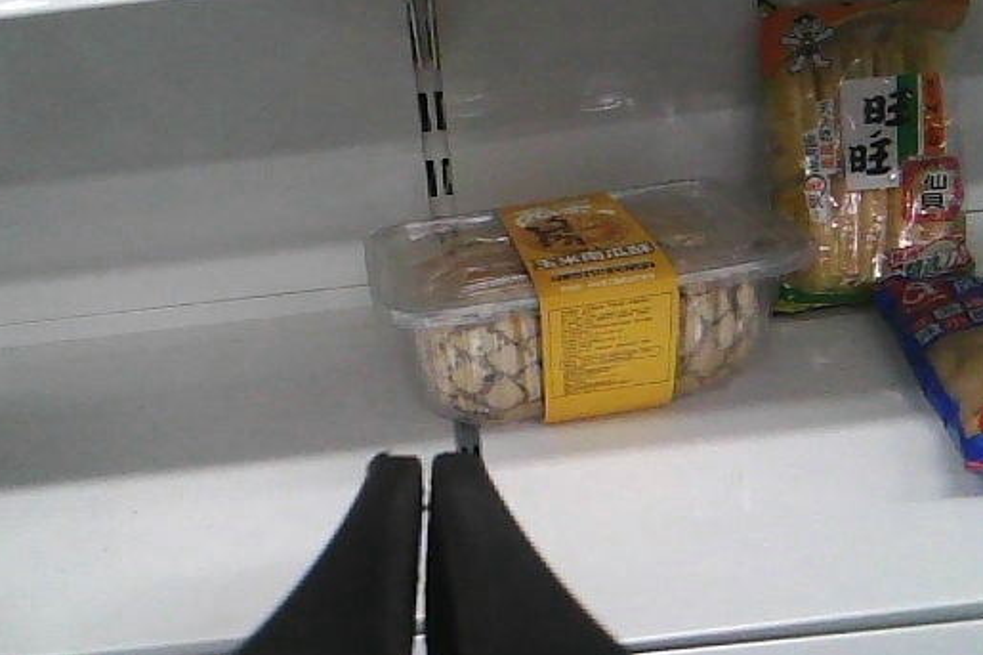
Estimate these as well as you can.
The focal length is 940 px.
In 3D, how far are the fingertips from the yellow label at (604,277)?

Close to 386 mm.

